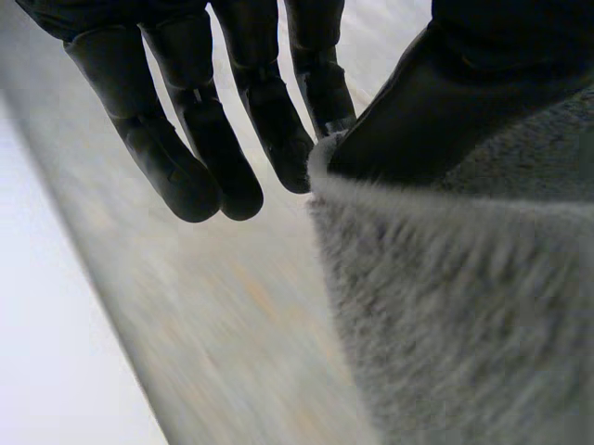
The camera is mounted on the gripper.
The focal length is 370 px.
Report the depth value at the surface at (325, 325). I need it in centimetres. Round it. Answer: 52 centimetres
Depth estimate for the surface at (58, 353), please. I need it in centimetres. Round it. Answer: 57 centimetres
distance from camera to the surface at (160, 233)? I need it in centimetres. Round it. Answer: 63 centimetres
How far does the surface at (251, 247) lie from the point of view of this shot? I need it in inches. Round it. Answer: 23 inches
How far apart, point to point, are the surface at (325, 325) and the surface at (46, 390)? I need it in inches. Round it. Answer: 17 inches
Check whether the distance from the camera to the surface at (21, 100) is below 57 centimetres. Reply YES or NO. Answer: NO
